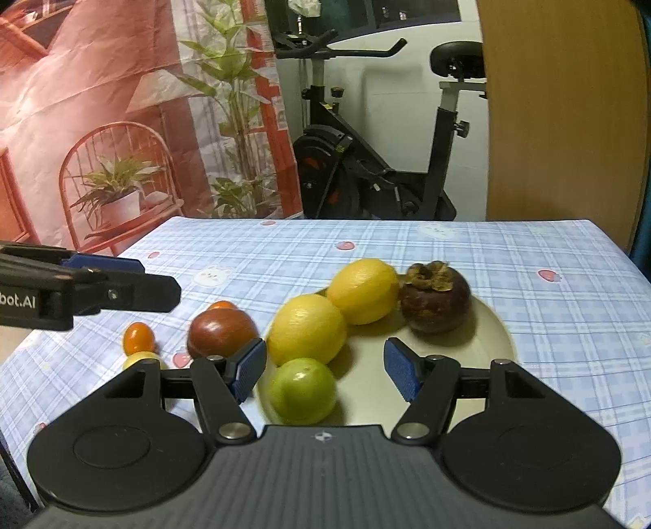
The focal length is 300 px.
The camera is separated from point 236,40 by 870mm.
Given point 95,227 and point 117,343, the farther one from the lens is point 95,227.
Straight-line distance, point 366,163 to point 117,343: 827mm.
